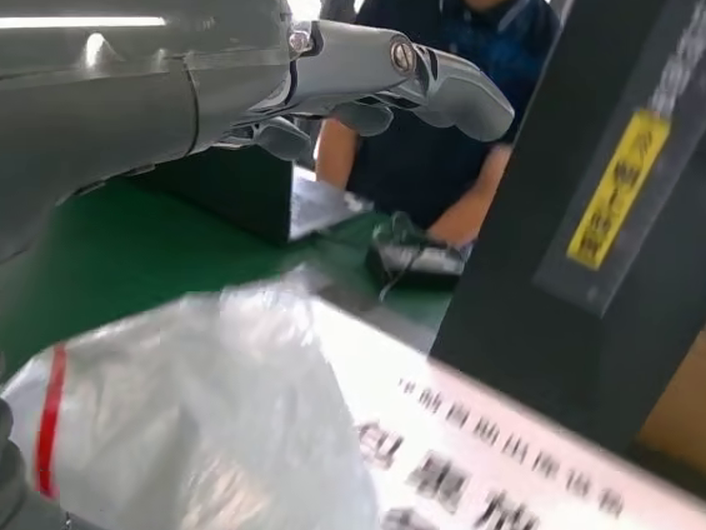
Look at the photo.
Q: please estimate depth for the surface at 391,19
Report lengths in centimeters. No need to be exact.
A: 90 centimeters
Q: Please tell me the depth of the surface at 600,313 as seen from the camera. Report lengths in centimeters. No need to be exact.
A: 32 centimeters
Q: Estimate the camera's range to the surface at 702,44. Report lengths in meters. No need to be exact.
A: 0.27 meters
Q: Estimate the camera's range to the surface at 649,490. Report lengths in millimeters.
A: 320 millimeters
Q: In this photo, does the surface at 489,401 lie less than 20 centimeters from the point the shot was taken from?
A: No
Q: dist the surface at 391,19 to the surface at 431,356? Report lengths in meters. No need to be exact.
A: 0.71 meters
